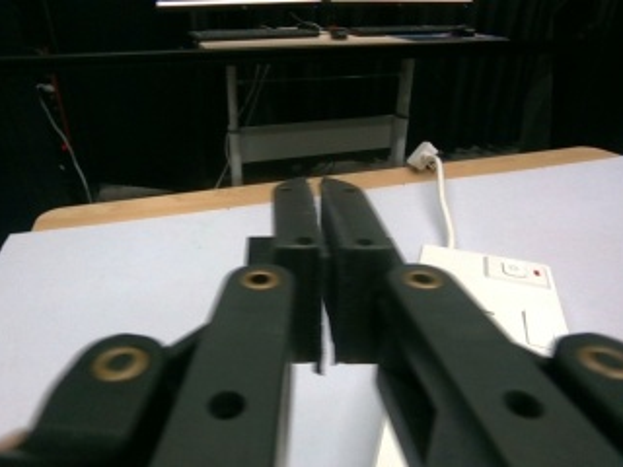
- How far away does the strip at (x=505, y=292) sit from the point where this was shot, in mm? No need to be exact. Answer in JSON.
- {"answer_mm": 282}
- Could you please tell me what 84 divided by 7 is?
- 84 divided by 7 is 12.
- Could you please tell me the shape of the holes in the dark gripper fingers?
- Round
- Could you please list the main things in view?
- I can see a dark gripper, a white power strip with a cord and plug, a pale tabletop with a wooden edge, and a desk in the background.
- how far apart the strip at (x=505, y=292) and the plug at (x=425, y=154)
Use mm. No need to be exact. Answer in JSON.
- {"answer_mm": 327}
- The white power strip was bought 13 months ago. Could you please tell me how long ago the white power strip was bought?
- 13 months ago
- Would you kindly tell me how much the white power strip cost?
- I can't tell from the photo what the power strip cost.
